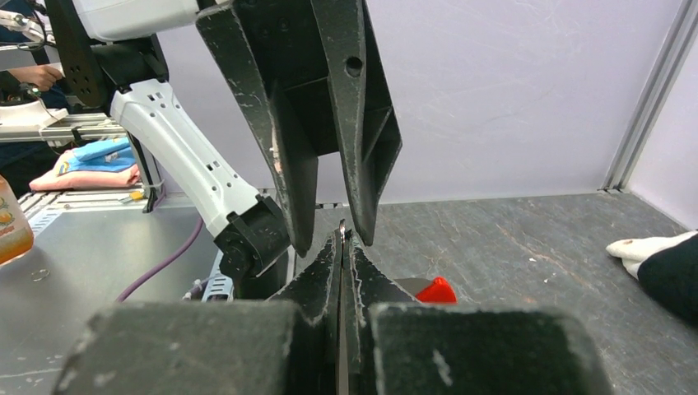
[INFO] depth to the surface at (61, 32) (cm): 36.3
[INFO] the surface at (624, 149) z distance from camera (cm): 76.8
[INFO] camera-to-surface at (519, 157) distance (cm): 77.5
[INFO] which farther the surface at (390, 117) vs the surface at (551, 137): surface at (551, 137)
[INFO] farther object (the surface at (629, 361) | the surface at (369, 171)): surface at (629, 361)
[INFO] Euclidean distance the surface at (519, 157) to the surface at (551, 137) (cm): 7.4
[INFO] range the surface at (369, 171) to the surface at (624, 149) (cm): 84.2
